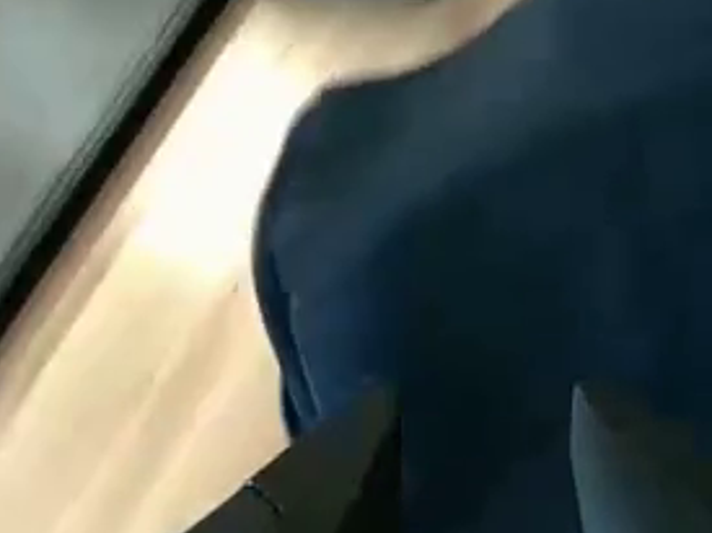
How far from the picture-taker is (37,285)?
542 millimetres

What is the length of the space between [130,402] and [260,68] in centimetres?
22.2

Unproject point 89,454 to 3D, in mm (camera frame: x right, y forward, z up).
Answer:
(-137, 441, -97)

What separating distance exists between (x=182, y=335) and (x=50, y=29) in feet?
8.346

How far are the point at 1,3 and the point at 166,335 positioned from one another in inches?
115.11

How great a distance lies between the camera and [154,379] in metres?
0.443

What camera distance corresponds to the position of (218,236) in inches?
18.60

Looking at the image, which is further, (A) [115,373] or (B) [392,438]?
(A) [115,373]

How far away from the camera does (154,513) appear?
39.8 cm

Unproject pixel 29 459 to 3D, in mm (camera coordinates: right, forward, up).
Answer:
(-176, 464, -104)

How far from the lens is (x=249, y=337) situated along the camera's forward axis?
422 millimetres

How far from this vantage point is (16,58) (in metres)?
2.726

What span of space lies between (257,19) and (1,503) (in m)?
0.334

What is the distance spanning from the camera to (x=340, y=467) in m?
0.077

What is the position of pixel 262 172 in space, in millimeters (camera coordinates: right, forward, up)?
(-52, 480, 53)

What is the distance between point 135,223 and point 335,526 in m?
0.476

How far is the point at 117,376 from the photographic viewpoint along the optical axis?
45.9 cm

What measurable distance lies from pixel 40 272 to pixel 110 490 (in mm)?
181

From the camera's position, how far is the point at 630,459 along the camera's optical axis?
7.9cm
